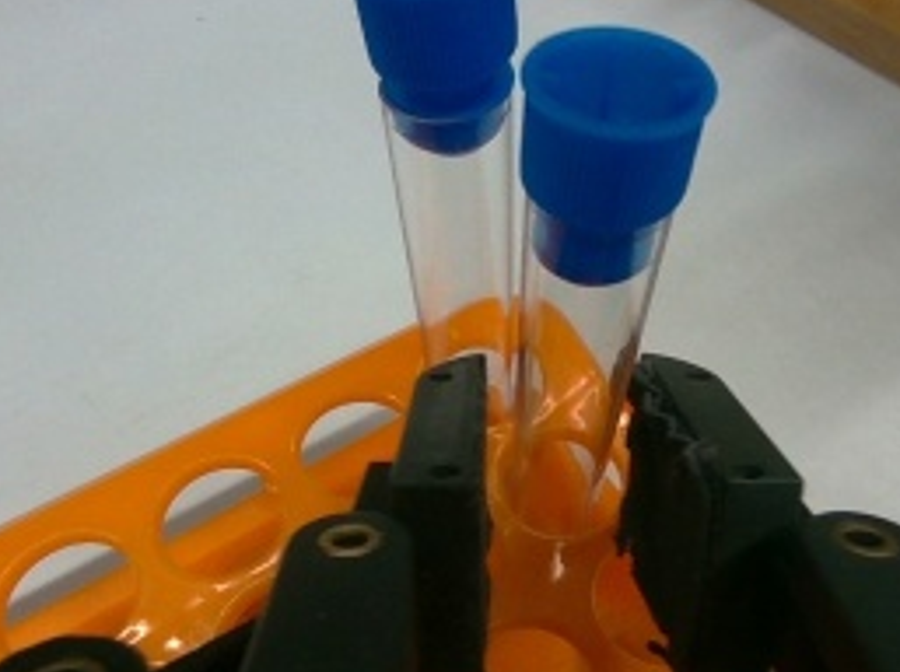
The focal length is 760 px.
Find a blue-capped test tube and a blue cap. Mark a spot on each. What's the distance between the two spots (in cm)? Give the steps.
Blue-capped test tube: at (435, 19), depth: about 6.9 cm
Blue cap: at (621, 89), depth: about 5.8 cm
Gap in the image plane: about 1.9 cm
Depth gap = 6.9 - 5.8 = 1.1 cm
Straight-line distance = sqrt(gap in the image plane^2 + depth gap^2) = sqrt(1.9^2 + 1.1^2) = 2.2 cm
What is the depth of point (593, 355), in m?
0.074
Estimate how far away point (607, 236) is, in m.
0.060
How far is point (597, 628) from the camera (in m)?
0.089
